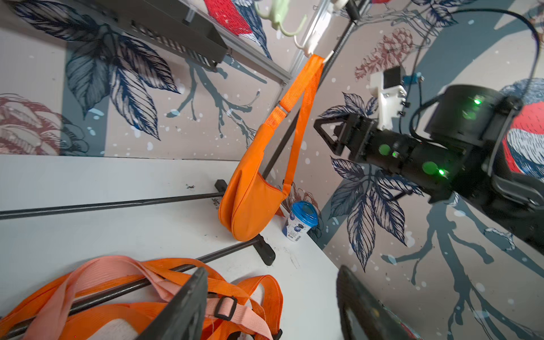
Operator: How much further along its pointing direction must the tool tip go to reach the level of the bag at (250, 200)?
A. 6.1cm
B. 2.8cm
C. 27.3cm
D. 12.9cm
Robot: C. 27.3cm
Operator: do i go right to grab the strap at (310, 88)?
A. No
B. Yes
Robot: B. Yes
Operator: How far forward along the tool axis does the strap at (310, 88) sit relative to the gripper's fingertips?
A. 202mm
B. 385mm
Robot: B. 385mm
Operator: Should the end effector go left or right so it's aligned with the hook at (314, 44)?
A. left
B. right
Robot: B. right
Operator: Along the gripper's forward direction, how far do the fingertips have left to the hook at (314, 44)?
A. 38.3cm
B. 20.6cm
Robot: A. 38.3cm
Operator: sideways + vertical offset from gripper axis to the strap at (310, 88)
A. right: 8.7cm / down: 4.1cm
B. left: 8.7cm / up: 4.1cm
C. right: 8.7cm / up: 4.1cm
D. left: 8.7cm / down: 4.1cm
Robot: C. right: 8.7cm / up: 4.1cm
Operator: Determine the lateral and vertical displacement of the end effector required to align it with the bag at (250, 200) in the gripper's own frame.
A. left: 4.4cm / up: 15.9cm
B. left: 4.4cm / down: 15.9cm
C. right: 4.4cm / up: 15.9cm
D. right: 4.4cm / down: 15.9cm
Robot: B. left: 4.4cm / down: 15.9cm
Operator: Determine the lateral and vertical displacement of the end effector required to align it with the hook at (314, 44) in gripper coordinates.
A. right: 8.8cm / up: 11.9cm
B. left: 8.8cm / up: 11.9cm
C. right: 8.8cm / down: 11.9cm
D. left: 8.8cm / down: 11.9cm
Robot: A. right: 8.8cm / up: 11.9cm
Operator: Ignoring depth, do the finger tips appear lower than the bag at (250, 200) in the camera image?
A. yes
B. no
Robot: A. yes
